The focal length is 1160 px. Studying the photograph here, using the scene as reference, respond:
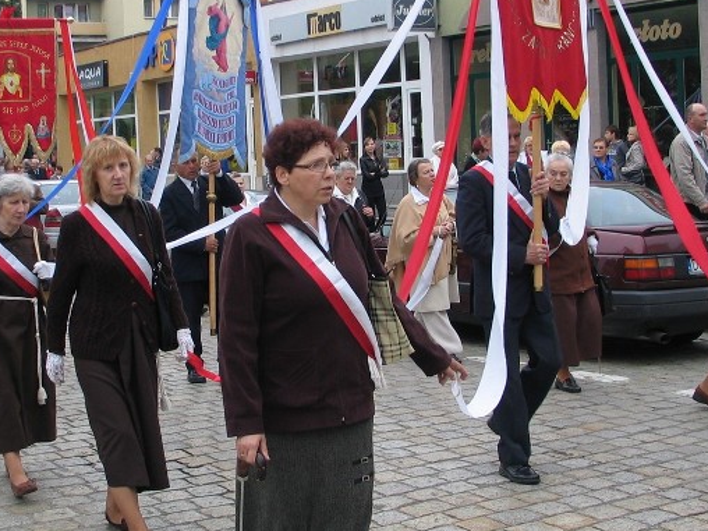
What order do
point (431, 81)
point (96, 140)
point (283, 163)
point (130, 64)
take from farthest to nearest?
1. point (130, 64)
2. point (431, 81)
3. point (96, 140)
4. point (283, 163)

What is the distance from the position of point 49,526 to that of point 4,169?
12.6 metres

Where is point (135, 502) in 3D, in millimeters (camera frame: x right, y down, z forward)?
(-981, 1064, 5244)

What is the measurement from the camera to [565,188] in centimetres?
854

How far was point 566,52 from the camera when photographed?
6.54m

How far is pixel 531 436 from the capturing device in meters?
7.39

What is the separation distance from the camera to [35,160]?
65.3 feet

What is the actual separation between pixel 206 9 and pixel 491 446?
15.9 ft

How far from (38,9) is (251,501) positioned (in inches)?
2704

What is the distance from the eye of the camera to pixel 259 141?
1222 cm

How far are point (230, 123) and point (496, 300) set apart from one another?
5193 mm

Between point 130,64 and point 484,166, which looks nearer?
point 484,166

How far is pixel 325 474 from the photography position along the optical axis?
397cm

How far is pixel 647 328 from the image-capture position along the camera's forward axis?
980 cm

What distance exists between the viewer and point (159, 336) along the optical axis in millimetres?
5538

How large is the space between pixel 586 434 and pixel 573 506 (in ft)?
5.16

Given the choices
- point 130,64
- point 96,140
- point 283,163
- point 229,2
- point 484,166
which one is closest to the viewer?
point 283,163

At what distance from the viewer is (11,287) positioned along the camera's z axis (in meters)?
6.31

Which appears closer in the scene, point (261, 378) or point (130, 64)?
point (261, 378)

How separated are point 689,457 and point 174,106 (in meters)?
4.86

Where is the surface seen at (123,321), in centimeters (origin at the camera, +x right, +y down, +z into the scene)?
(-108, 26, 540)

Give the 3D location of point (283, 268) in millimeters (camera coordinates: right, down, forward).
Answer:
(-237, 9, 3913)
